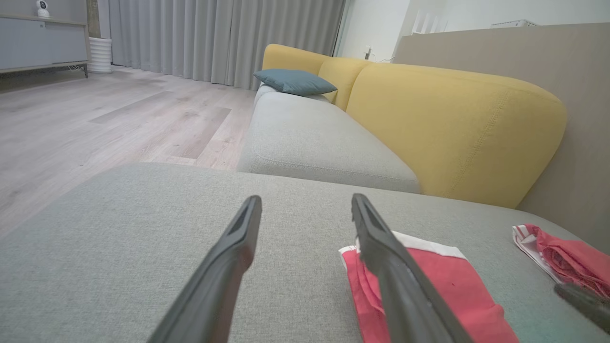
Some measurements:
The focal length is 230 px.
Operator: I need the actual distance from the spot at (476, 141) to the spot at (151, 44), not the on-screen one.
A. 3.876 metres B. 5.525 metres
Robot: A.
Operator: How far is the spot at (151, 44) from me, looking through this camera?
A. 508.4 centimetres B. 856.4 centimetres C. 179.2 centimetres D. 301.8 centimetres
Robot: D.
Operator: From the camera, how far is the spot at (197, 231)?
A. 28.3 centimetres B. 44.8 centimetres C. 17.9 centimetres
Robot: A.
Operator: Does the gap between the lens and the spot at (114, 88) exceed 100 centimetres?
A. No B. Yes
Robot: B.
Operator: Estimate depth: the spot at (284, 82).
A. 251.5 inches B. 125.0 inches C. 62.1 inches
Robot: C.
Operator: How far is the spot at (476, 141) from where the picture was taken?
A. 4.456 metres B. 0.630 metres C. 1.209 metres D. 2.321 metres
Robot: B.
